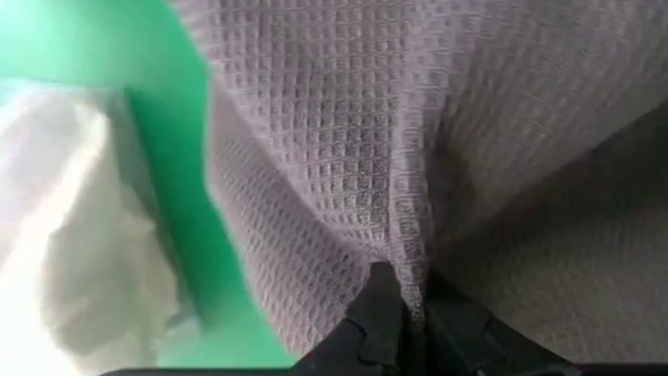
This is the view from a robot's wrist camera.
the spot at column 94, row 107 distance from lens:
311 mm
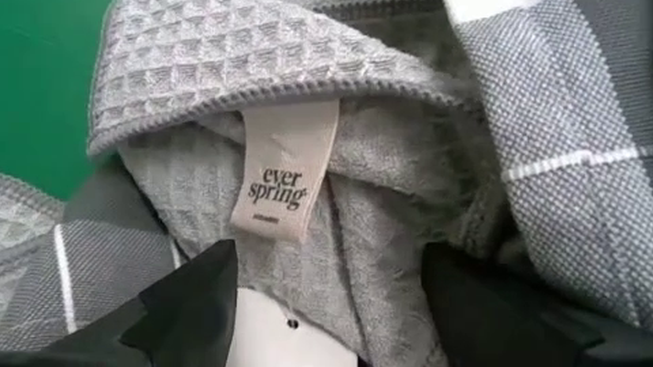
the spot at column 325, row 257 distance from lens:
112 mm
